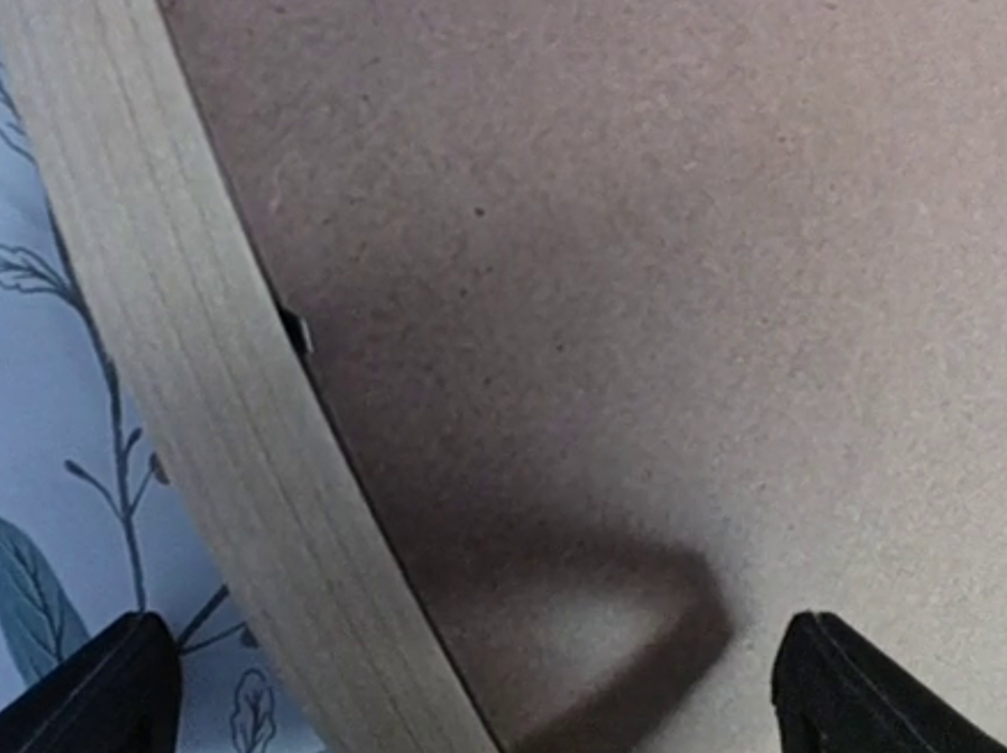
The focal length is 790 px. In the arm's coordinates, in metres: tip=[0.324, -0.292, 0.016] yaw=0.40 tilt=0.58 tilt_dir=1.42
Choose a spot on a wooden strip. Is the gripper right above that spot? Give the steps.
Wooden strip: pixel (162, 254)
Spot straight below the gripper: (477, 664)
Offset right in the image ≈ -0.036 m
Offset up in the image ≈ 0.052 m
Image right, in the arm's axes = (cos(yaw), sin(yaw)) = (cos(0.40), sin(0.40)) = (0.921, 0.389)
Image up, in the arm's axes = (-sin(yaw), cos(yaw)) = (-0.389, 0.921)
Move = offset right * image right + offset up * image up = -0.036 * (0.921, 0.389) + 0.052 * (-0.389, 0.921) = (-0.053, 0.034) m
Target = tip + move = (0.324, -0.292) + (-0.053, 0.034) = (0.271, -0.258) m
Length of the move = sqrt((-0.053)^2 + 0.034^2) = 0.063 m
Lined up (within 0.02 m)? 0.063 >= 0.02, so no
